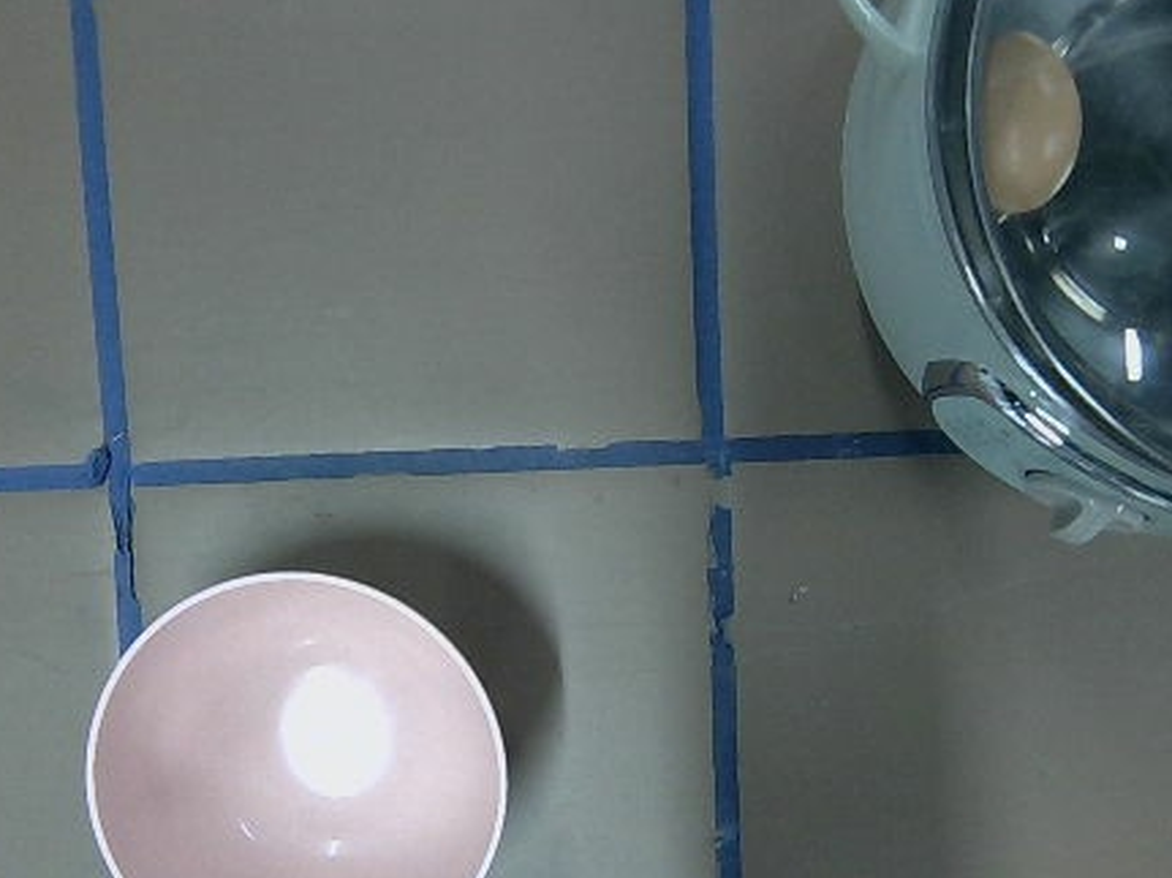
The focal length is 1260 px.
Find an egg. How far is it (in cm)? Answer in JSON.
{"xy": [1034, 120], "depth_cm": 41.3}
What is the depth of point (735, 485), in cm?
50.1
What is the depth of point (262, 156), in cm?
49.5
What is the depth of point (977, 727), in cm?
50.7
